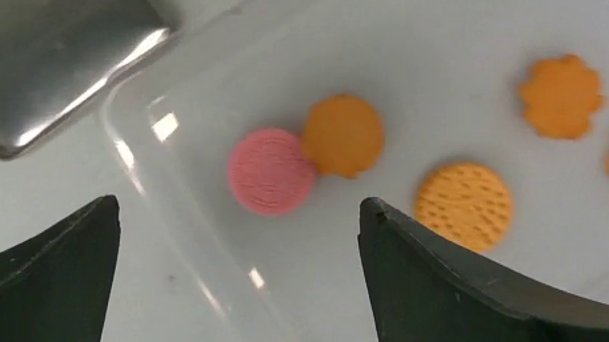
- Counting items across the picture from one side, which side, right or left, should you count from for the pink cookie at 269,172 to be counted after the orange cookie at 465,204?
- Right
- Would a right-to-left scan of this photo reach the orange cookie at 465,204 before the pink cookie at 269,172?
- Yes
